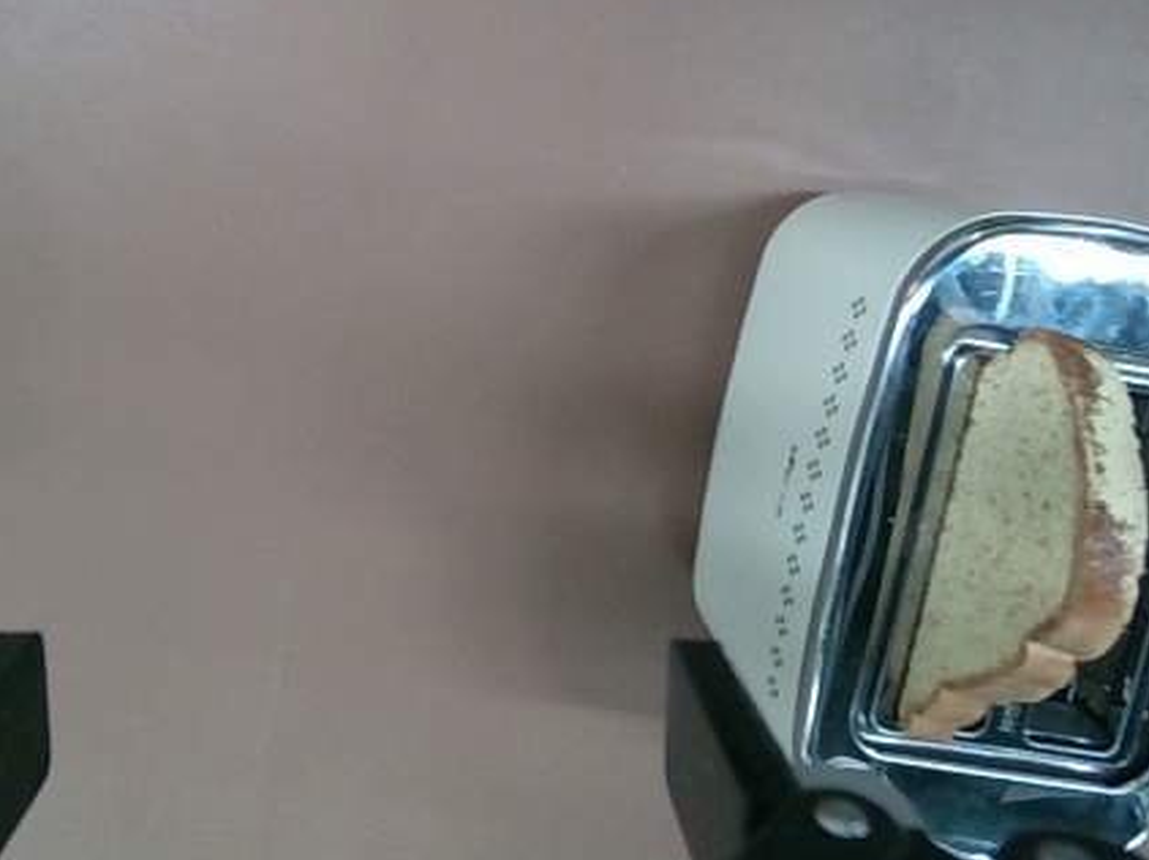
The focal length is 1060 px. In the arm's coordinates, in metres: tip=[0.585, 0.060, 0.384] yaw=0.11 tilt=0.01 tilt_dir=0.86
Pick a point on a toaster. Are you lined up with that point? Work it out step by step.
Toaster: at (796, 469)
Going straight down, the gripper lands at: (405, 312)
Error right in the image ≈ 0.163 m
Error up in the image ≈ -0.051 m
Image right, in the arm's axes = (cos(yaw), sin(yaw)) = (cos(0.11), sin(0.11)) = (0.994, 0.110)
Image up, in the arm's axes = (-sin(yaw), cos(yaw)) = (-0.110, 0.994)
Move = error right × image right + error up × image up = 0.163 × (0.994, 0.110) + (-0.051) × (-0.110, 0.994) = (0.168, -0.033) m
New position = tip + move = (0.585, 0.060) + (0.168, -0.033) = (0.753, 0.027) m
Distance to move = √(0.168² + (-0.033)²) = 0.171 m
Lined up (within 0.02 m)? 0.171 ≥ 0.02, so no
